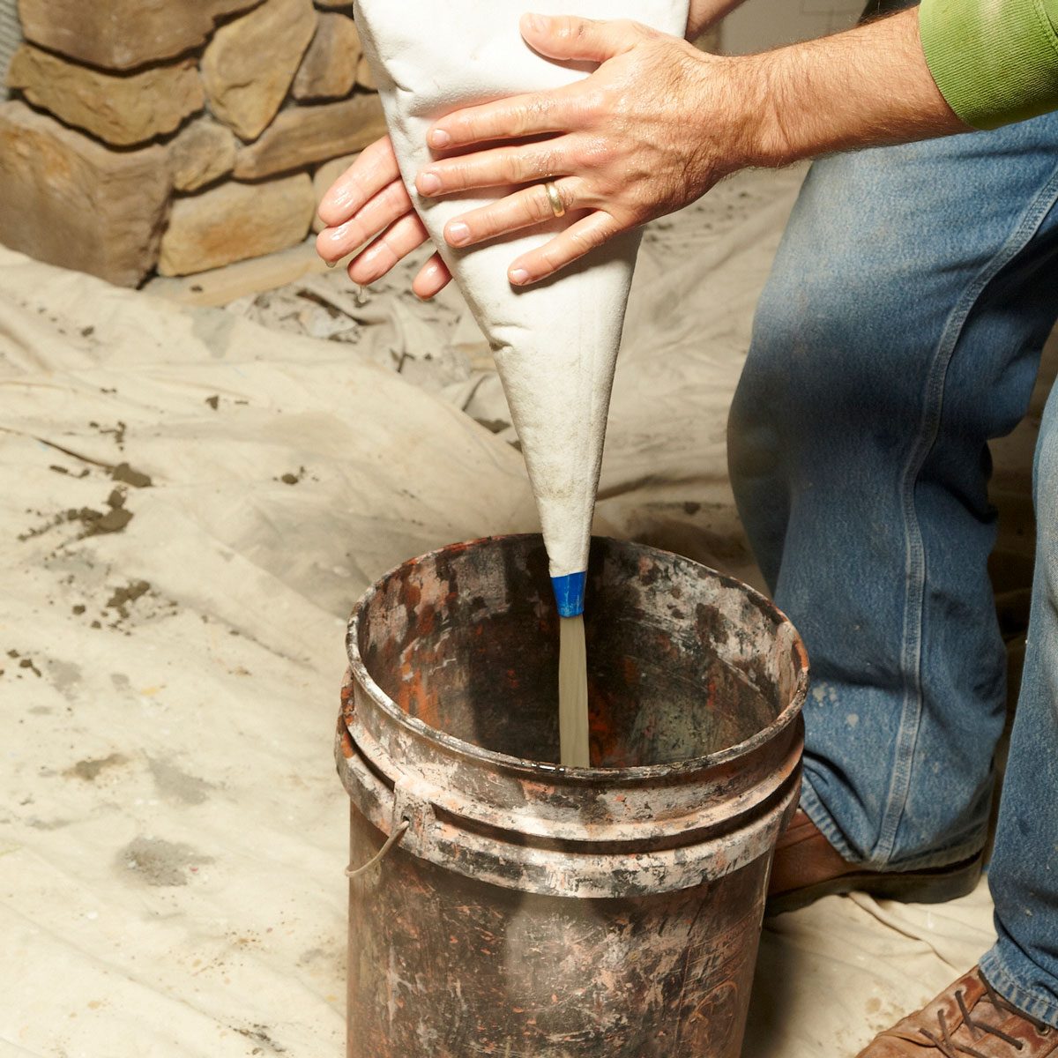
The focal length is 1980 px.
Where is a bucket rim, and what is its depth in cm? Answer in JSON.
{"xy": [557, 768], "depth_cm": 125.3}
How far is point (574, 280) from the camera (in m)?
1.36
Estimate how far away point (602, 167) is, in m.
1.33
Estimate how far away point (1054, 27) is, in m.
1.25
